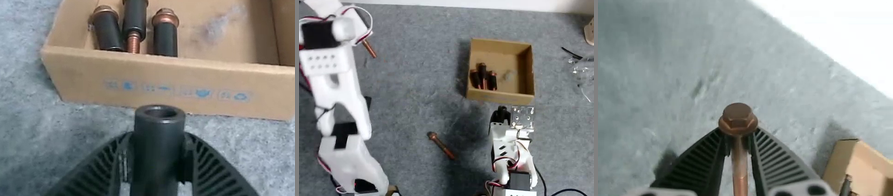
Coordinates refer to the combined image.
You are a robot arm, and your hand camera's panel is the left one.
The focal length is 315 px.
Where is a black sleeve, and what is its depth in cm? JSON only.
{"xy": [155, 175], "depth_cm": 11.6}
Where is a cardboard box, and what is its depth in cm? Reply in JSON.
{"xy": [173, 89], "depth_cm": 18.5}
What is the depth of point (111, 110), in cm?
20.5
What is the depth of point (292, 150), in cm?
19.3
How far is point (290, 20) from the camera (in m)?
0.22
